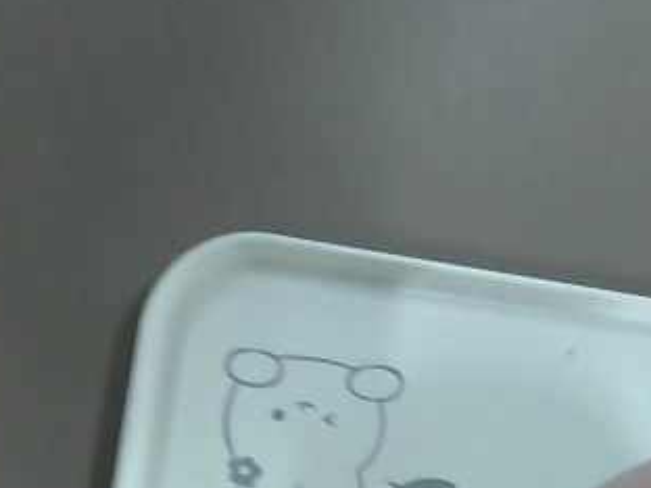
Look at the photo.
Pixel (449,5) has a depth from the camera of 0.347 m.
Pixel (612,172) has a depth from the camera of 0.357 m.
Pixel (410,449) has a depth from the camera of 0.320 m.
Pixel (32,63) has a depth from the camera of 0.305 m.
Pixel (524,313) has a depth from the camera of 0.338 m.
Pixel (124,255) has a depth from the camera of 0.304 m.
